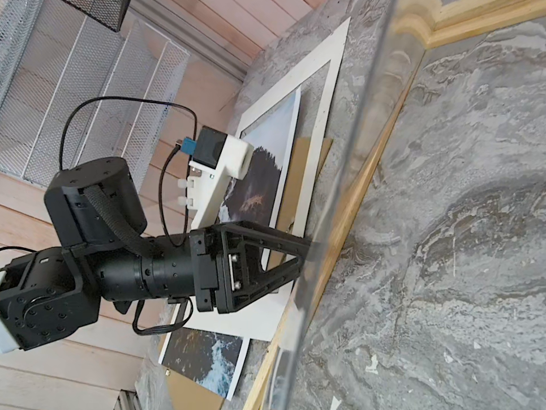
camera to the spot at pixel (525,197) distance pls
~23.6 centimetres
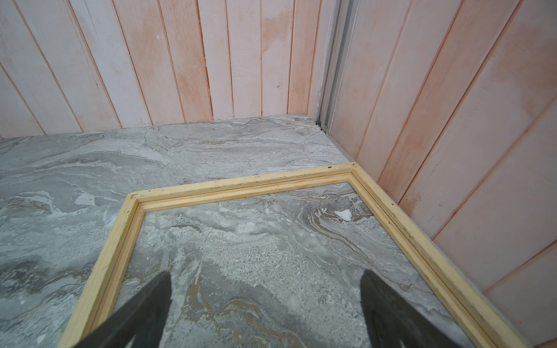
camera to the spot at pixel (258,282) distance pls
~19.4 centimetres
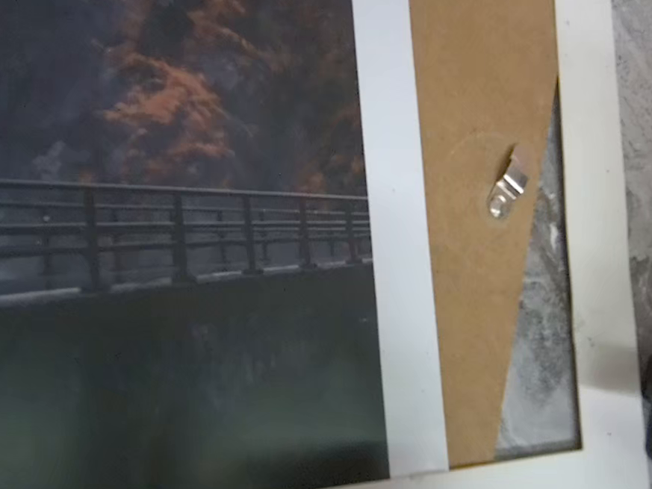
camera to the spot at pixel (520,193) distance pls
~14.4 centimetres
